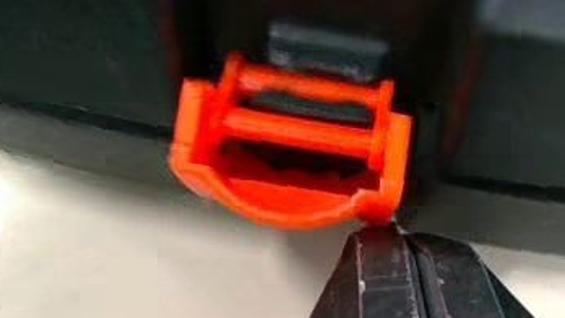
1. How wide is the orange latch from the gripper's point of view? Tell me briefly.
Around 1.8 cm across.
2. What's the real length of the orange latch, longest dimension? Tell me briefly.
Probably 2.5 cm.
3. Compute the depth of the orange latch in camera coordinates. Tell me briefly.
I'd estimate 7.6 cm.
